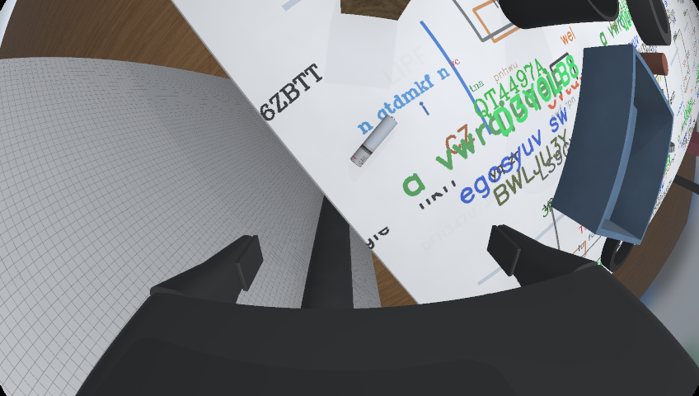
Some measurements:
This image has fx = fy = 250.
The battery at (373, 140) has a depth from the camera of 17.7 cm.
The bin at (607, 146) appears at a camera distance of 13.6 cm.
The image puts the point at (121, 209) at a depth of 19.1 cm.
In this photo, of the point at (332, 37) and the point at (283, 165), the more distant one is the point at (283, 165).
The z-distance from the camera to the point at (89, 146) is 17.1 cm.
The point at (525, 196) is at a depth of 20.7 cm.
Relative to the camera, the point at (403, 205) sits at a depth of 20.6 cm.
The distance from the camera to the point at (549, 179) is 20.1 cm.
